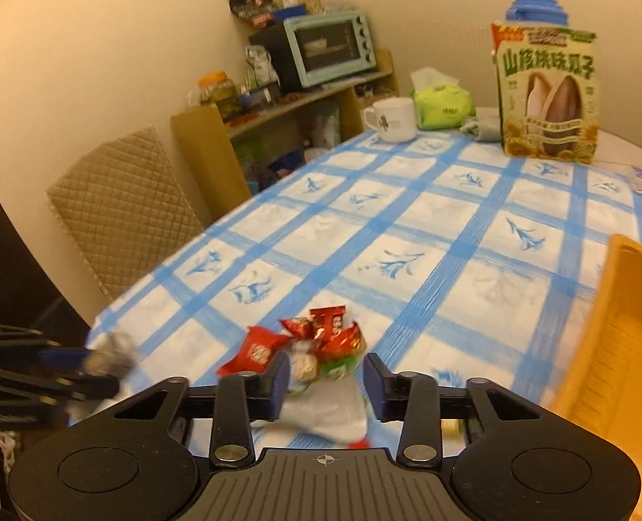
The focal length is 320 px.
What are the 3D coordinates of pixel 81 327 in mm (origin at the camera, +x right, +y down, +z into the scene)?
(-1063, 275, 1118)

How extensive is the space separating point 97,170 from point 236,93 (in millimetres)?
593

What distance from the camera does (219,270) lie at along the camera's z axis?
0.422 m

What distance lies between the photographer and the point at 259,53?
42.65 inches

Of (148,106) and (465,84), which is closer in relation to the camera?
(148,106)

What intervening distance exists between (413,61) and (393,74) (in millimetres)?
127

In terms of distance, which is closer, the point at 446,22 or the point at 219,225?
the point at 219,225

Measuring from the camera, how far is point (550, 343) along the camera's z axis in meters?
0.218

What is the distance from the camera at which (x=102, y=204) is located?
856 millimetres

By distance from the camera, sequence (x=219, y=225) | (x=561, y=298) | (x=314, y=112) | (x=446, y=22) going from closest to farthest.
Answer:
(x=561, y=298), (x=219, y=225), (x=446, y=22), (x=314, y=112)

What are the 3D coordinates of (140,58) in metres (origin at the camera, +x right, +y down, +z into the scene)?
(-0.684, -0.785, 0.907)

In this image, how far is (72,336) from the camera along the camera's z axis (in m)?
1.102

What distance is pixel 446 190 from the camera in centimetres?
43.9

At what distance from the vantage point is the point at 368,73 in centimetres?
127.1

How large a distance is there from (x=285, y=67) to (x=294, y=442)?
126.2cm

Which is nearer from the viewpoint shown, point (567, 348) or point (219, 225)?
point (567, 348)

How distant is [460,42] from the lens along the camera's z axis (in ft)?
3.227

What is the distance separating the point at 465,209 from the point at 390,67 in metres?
1.220

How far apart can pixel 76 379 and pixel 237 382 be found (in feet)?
0.511

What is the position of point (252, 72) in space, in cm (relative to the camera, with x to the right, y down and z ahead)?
(-28.8, -79.8, 117.6)

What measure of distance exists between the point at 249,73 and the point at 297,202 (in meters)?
1.006

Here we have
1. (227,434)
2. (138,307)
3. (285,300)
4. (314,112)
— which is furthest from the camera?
(314,112)

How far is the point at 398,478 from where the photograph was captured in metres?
0.047
